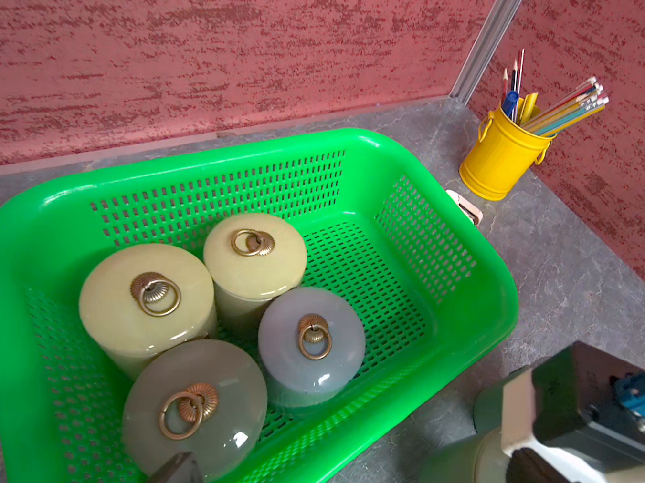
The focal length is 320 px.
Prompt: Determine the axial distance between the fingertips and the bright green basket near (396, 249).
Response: Roughly 322 mm.

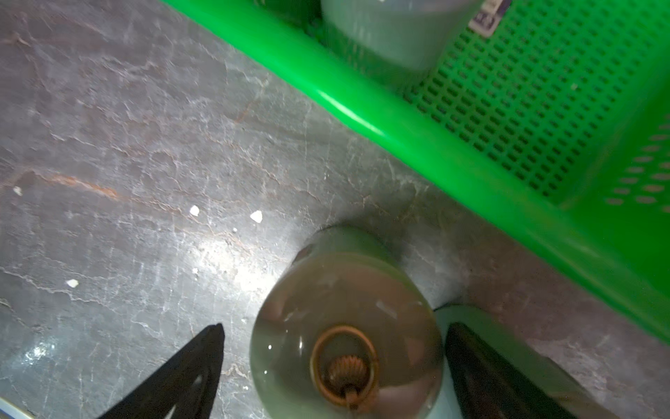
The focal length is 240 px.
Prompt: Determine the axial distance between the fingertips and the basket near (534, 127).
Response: Roughly 107 mm.

